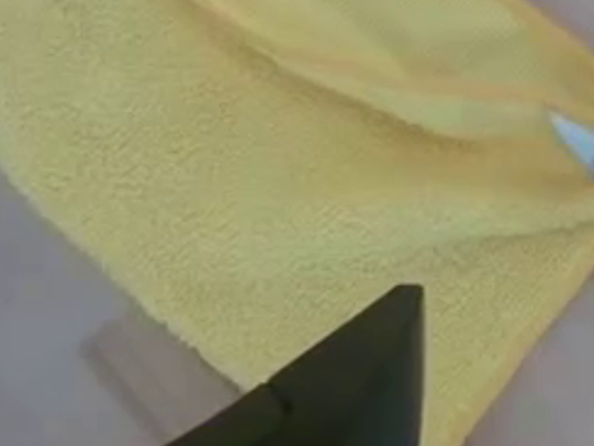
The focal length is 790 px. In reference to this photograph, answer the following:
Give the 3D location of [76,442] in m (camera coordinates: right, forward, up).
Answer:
(-0.062, 0.257, -0.064)

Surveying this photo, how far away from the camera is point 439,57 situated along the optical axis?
9.77 inches

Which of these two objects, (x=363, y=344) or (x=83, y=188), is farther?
(x=83, y=188)

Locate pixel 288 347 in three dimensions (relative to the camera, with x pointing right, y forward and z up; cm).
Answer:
(-0.1, 25.0, -3.8)

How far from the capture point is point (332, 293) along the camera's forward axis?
249mm

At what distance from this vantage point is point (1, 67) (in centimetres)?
26.8

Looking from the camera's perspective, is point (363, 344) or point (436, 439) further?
point (436, 439)

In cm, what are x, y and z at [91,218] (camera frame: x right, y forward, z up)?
(-6.0, 26.1, 0.2)

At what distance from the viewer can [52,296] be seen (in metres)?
0.26

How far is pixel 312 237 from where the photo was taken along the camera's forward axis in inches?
9.86

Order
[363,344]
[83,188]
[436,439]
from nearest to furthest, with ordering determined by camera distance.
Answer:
[363,344] < [436,439] < [83,188]

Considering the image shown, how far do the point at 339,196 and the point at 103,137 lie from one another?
7.5 cm

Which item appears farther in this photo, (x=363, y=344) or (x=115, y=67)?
(x=115, y=67)

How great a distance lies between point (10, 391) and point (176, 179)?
78 mm

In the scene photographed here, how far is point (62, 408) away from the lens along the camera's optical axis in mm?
258

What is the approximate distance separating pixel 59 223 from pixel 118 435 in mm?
66

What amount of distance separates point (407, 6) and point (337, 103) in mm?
39

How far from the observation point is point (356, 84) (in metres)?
0.25

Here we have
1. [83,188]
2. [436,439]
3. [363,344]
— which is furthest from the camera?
[83,188]

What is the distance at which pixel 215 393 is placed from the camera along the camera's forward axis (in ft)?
0.83

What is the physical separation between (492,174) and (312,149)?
57 mm

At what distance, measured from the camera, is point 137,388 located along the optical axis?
0.837ft

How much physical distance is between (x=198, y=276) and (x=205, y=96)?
56mm
